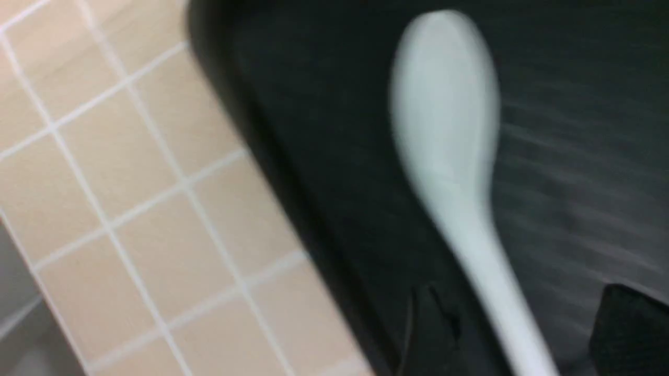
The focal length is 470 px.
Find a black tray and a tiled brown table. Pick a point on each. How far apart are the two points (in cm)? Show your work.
Black tray: at (313, 156), depth ≈ 20.4 cm
Tiled brown table: at (130, 183), depth ≈ 21.2 cm
Offset in the image plane ≈ 8.3 cm
Depth offset = 21.2 − 20.4 = 0.8 cm
Distance = √(offset in the image plane² + depth offset²) = √(8.3² + 0.8²) = 8.3 cm
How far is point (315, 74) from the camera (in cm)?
20.3
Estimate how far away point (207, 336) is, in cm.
21.0
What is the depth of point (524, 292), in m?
0.197
